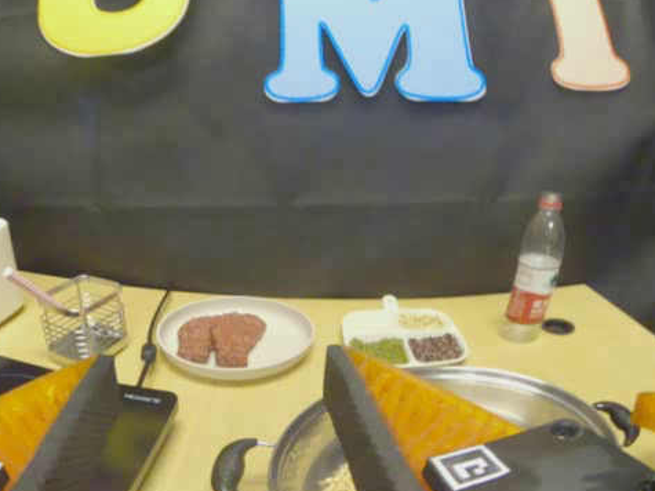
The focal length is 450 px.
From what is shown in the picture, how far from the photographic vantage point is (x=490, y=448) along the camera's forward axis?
0.298 feet

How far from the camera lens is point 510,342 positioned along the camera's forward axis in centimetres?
66.1

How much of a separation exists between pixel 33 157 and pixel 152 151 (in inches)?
10.24

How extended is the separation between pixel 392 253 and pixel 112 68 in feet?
2.145

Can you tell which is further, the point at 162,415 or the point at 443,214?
the point at 443,214

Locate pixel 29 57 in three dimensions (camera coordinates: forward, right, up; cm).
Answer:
(64.4, -57.6, 41.1)

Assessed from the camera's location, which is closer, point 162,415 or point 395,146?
point 162,415

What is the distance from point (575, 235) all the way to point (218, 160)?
736mm

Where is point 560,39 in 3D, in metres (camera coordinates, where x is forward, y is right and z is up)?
(0.710, 0.505, 0.418)

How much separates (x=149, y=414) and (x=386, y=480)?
0.385 m

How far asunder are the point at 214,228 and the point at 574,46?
32.65 inches

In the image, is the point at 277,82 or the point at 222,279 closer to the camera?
the point at 277,82

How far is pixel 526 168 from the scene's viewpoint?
2.550 feet

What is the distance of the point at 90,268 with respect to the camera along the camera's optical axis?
79.2 cm

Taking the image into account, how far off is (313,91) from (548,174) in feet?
1.609

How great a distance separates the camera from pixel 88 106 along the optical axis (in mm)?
696

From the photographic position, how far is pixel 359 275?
0.821 m

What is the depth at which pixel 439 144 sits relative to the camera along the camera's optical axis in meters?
0.762

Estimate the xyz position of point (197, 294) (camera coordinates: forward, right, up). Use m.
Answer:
(0.804, -0.238, -0.110)

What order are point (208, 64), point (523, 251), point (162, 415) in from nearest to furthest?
point (162, 415) < point (523, 251) < point (208, 64)

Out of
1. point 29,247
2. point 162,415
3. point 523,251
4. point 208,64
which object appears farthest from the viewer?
point 29,247

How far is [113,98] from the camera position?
0.697m

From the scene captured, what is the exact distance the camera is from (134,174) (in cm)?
74.4
